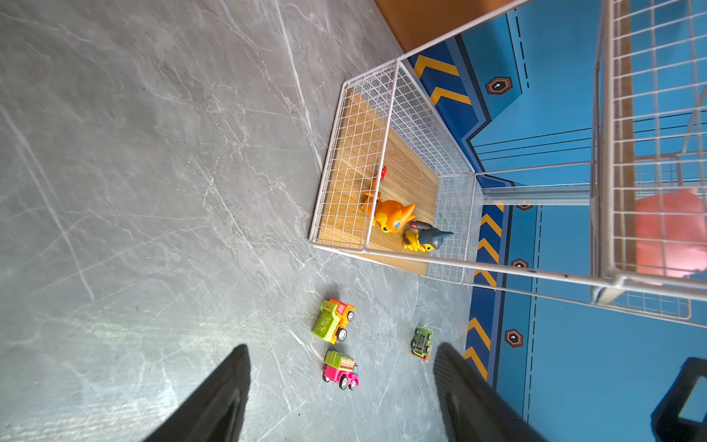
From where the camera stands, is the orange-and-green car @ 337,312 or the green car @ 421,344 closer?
orange-and-green car
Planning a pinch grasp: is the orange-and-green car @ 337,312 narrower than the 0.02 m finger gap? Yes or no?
no
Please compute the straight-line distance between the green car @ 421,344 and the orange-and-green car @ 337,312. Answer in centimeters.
26.7
